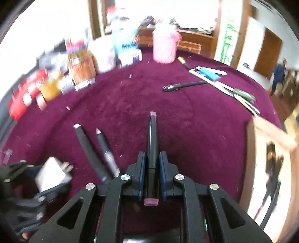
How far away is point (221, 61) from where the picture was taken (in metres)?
0.894

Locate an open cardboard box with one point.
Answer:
(271, 136)

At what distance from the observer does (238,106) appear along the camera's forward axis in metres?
0.229

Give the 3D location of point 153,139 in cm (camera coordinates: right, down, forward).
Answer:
(0.4, 1.6, 14.0)

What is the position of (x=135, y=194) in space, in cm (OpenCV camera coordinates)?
(-0.9, 4.2, 6.3)

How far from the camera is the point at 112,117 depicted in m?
0.206

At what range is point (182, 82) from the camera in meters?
0.279

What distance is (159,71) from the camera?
12.46 inches

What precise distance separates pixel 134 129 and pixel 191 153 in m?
0.098

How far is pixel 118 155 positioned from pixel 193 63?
403mm

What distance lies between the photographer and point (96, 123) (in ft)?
0.647

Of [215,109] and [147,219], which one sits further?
[215,109]

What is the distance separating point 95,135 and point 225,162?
22.1 centimetres

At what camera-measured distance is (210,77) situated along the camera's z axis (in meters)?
0.292

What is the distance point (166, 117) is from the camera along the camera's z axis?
0.669 feet

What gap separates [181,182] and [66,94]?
1.178 ft

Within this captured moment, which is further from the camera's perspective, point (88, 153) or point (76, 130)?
point (76, 130)

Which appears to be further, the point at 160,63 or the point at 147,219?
the point at 160,63
